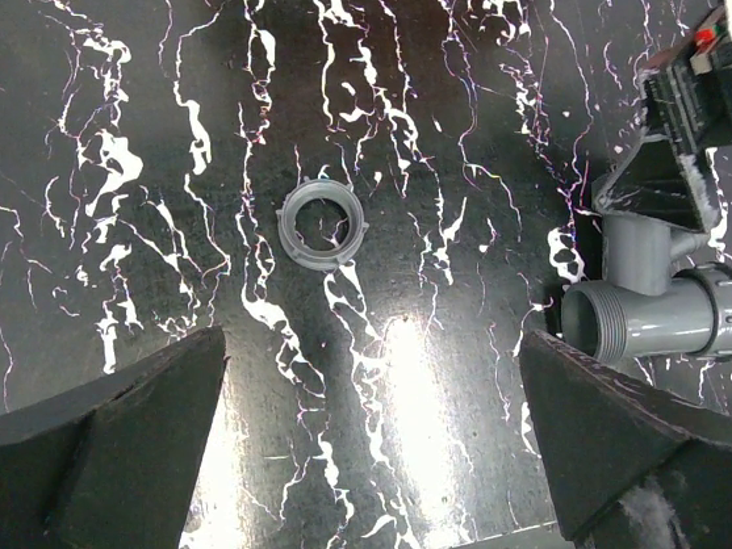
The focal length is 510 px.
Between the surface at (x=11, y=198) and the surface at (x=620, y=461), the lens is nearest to the surface at (x=620, y=461).
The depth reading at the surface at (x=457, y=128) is 37.3 centimetres.
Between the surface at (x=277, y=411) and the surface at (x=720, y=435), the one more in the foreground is the surface at (x=720, y=435).
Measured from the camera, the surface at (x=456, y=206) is 36.6 centimetres away.
